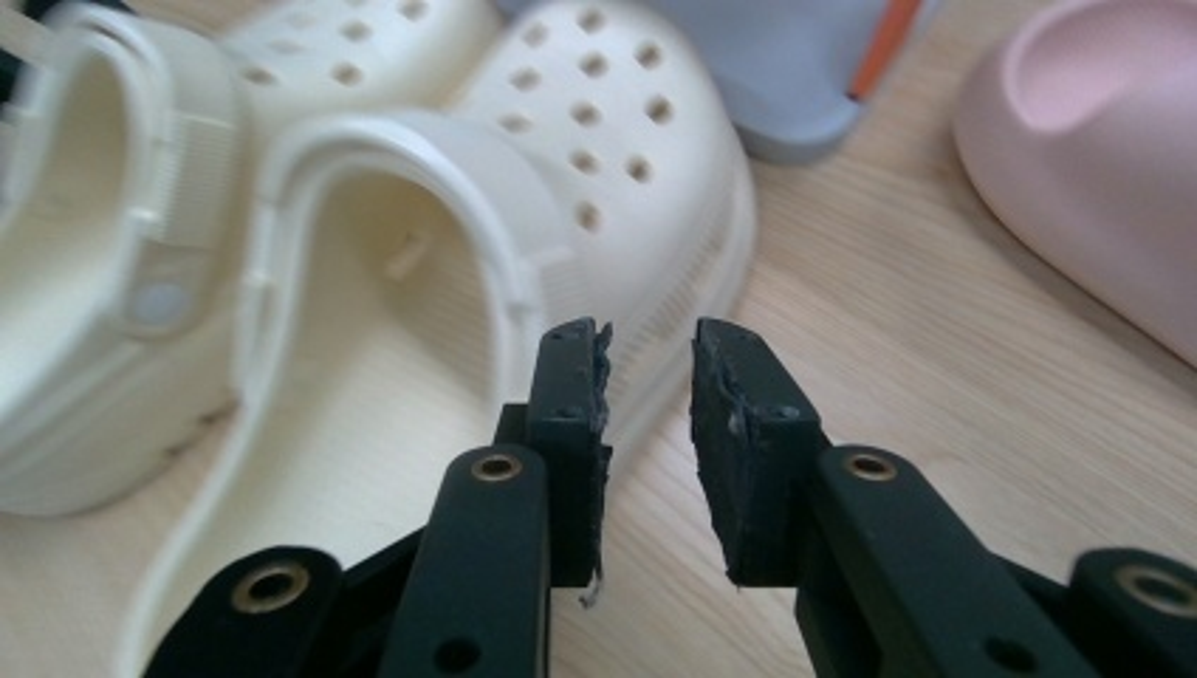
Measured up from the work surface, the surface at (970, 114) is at 24 mm.
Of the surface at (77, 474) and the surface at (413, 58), the surface at (77, 474) is lower.
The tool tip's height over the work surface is 90 mm.
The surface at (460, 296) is 0 mm above the work surface.
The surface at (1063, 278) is 0 mm above the work surface.
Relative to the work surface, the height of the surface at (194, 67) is 93 mm.
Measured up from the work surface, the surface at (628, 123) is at 60 mm.
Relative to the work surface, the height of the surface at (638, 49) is 64 mm.
